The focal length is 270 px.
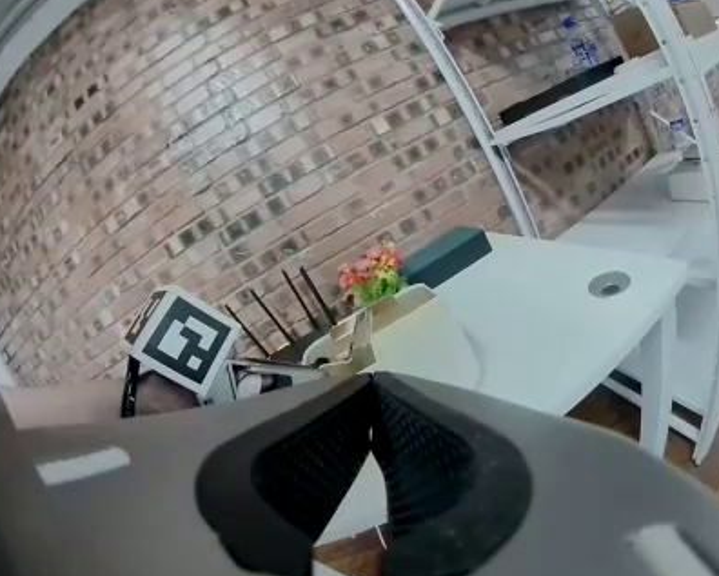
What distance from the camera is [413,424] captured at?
8.4cm

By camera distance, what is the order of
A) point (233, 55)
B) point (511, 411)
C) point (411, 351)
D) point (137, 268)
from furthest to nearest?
point (137, 268) → point (233, 55) → point (411, 351) → point (511, 411)

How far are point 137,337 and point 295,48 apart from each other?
0.854 metres

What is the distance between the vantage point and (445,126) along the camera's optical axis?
2.309 feet

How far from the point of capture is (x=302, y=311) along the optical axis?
0.821 m

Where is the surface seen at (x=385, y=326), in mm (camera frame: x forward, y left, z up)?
(356, -34, -50)

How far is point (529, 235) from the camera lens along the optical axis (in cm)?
75.3

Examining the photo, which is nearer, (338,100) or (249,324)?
(338,100)

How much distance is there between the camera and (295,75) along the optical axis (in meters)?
0.637

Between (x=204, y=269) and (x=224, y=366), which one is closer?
(x=224, y=366)

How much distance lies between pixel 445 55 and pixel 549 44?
499 millimetres

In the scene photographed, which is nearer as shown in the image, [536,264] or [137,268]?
[536,264]

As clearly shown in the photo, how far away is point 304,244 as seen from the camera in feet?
2.530

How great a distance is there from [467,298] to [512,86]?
2.454ft

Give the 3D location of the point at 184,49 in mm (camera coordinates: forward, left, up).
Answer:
(579, 564, 705)

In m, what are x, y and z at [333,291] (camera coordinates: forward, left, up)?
(0.813, 0.078, -0.011)

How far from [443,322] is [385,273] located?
0.228 m

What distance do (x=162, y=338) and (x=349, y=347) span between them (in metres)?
0.225

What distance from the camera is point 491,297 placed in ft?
1.632

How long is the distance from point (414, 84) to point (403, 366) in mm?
782

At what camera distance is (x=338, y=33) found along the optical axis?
60.7 centimetres

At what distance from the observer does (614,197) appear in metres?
0.723

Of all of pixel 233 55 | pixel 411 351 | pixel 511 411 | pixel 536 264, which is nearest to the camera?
pixel 511 411
